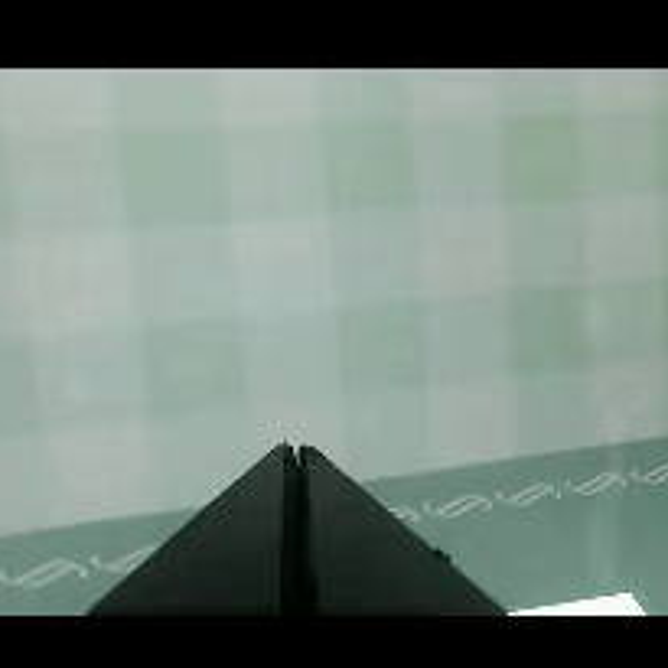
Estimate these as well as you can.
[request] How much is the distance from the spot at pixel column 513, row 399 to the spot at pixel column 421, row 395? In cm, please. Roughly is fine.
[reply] approx 4 cm
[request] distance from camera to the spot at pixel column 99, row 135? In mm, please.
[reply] I'd estimate 293 mm.
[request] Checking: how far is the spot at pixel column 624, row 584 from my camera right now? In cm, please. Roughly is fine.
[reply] The depth is 38 cm.
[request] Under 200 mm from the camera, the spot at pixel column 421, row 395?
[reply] No
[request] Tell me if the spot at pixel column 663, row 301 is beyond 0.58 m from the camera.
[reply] No
